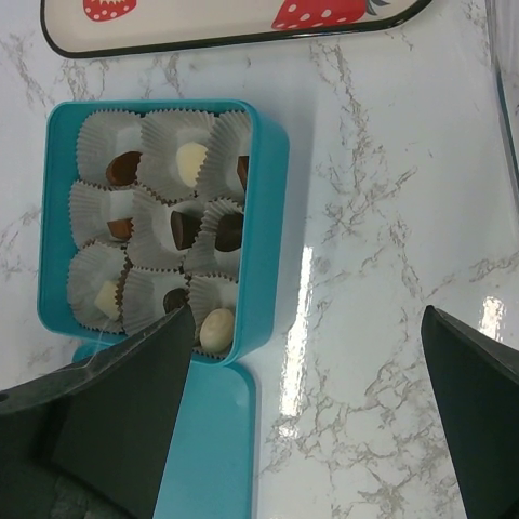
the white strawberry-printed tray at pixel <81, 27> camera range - 38.4cm
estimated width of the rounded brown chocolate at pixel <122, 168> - 2.3cm
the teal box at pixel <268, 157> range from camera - 29.5cm
